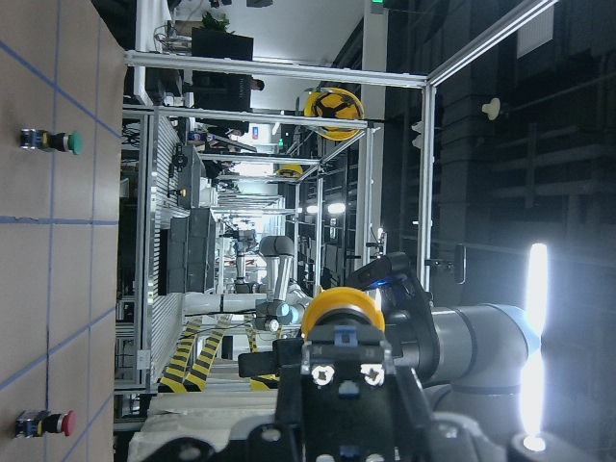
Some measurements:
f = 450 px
For point (x=51, y=392) and point (x=24, y=288), whose distance to the camera is larger? -> point (x=51, y=392)
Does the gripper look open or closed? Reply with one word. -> Closed
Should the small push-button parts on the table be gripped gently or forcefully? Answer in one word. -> Gently
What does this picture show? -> A sideways view of a robotics workspace, with a dark gripper in front, a light surface marked with blue lines, metal frames, and robot arms in the background.
Estimate the camera's range to point (x=456, y=346). (in cm) Digits only. -> 43
What is the distance between the camera and the point at (x=343, y=309)? (in cm) Digits only. -> 18
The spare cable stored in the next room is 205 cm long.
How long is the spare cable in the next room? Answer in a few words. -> 205 cm
